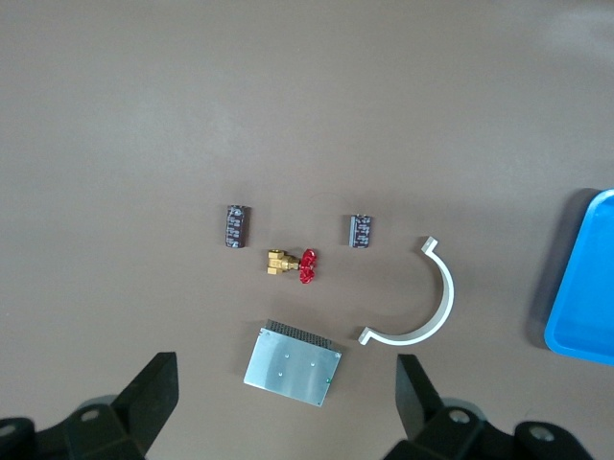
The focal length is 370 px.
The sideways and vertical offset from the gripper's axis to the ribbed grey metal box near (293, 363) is 1.7 cm to the left and 17.3 cm down.
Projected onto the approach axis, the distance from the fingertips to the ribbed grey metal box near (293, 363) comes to 39.4 cm.
